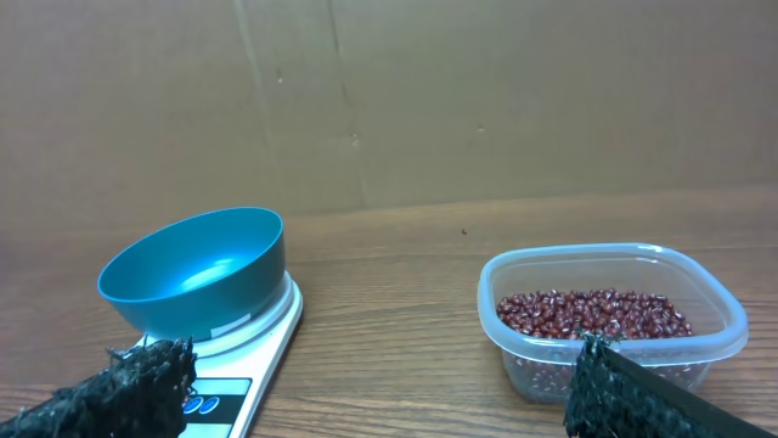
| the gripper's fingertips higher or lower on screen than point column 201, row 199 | Lower |
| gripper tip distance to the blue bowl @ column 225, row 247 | 40.0 centimeters |
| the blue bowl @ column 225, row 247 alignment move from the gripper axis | Left by 18.5 centimeters, down by 14.7 centimeters |
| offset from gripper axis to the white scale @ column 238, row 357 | Left by 12.9 centimeters, down by 18.2 centimeters |
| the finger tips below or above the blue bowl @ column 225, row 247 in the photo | Below |
